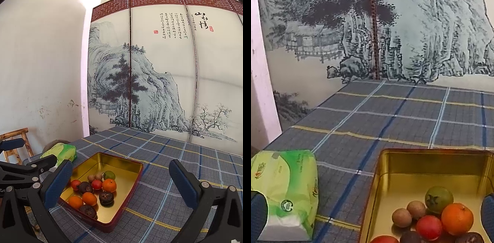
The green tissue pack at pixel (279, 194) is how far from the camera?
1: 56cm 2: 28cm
2
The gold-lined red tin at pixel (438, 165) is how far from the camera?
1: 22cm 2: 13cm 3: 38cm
3
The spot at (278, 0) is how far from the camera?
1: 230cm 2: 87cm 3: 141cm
2
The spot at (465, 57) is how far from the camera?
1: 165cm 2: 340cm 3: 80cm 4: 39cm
3
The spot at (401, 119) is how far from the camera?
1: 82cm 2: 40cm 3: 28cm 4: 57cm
4
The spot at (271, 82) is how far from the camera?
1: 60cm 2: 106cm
2
